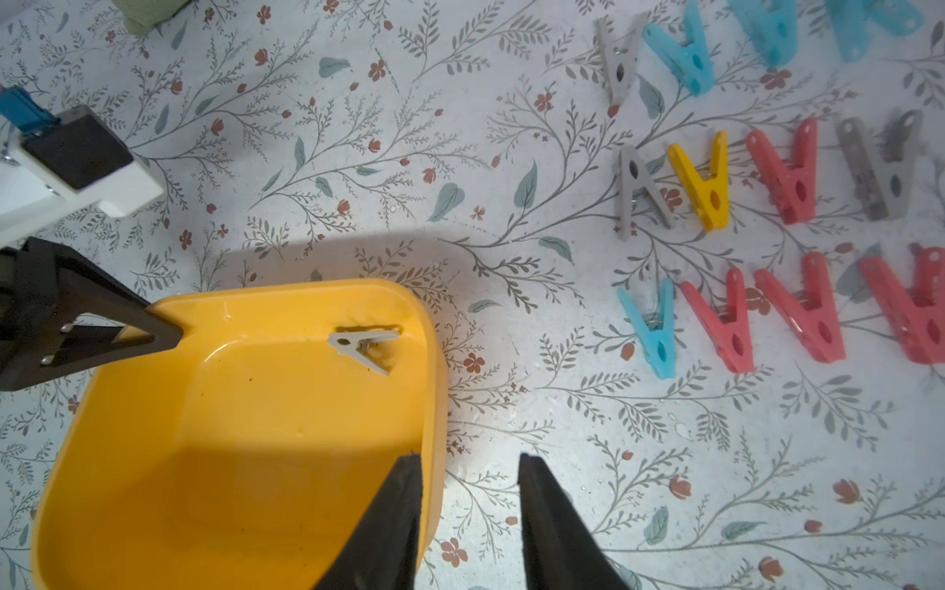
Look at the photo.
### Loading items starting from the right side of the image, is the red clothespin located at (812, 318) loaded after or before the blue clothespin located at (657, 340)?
before

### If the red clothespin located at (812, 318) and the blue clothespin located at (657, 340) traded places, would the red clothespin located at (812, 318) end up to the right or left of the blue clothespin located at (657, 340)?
left

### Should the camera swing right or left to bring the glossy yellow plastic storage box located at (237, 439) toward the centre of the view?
left

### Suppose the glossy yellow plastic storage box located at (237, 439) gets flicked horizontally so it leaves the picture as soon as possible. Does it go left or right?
left

